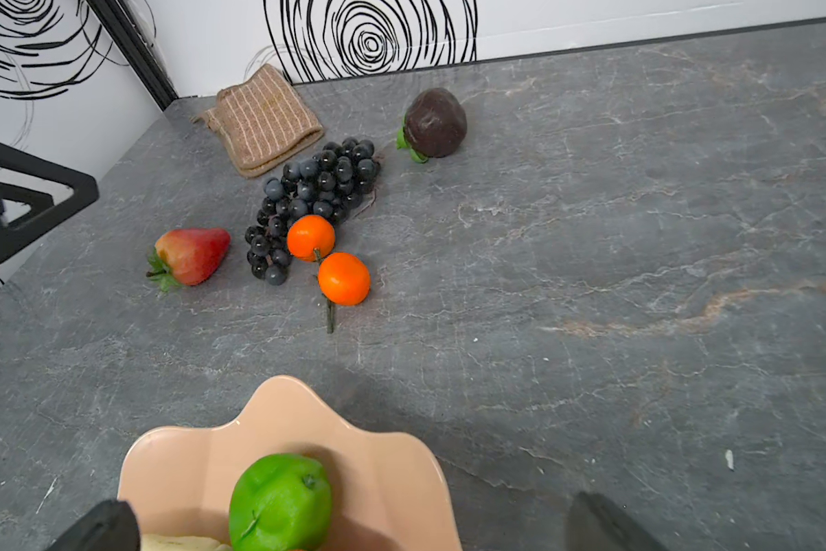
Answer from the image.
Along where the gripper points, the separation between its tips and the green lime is 9.0 cm.
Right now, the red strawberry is 38.4 cm from the gripper tips.
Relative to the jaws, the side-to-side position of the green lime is 3.3 cm left.
